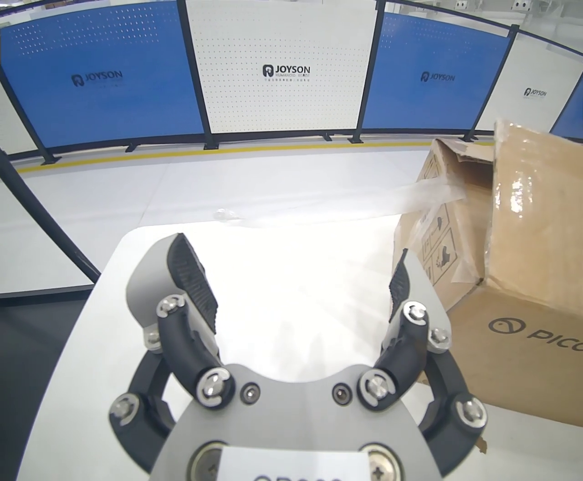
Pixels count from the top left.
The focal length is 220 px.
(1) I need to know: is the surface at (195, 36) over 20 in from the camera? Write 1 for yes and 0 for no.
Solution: 1
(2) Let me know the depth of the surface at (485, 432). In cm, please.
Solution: 18.1 cm
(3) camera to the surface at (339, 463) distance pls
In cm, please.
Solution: 4.3 cm
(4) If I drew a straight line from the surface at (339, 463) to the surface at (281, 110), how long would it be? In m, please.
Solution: 2.350 m
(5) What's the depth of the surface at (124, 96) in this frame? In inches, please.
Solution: 65.4 in
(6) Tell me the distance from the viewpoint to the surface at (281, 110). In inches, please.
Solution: 79.1 in
